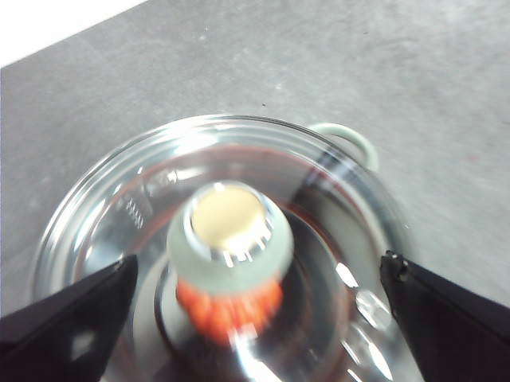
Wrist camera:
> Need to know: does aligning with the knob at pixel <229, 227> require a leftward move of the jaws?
Yes.
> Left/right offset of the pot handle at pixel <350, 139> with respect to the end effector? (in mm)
75 mm to the right.
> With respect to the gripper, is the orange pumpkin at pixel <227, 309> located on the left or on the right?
Left.
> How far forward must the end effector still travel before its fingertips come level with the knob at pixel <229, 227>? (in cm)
5.3 cm.
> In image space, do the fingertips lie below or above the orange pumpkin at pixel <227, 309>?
Above.
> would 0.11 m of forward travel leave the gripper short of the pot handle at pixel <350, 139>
Yes.
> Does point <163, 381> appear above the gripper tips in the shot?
No.
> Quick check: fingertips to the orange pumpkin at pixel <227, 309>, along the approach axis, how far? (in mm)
94 mm.
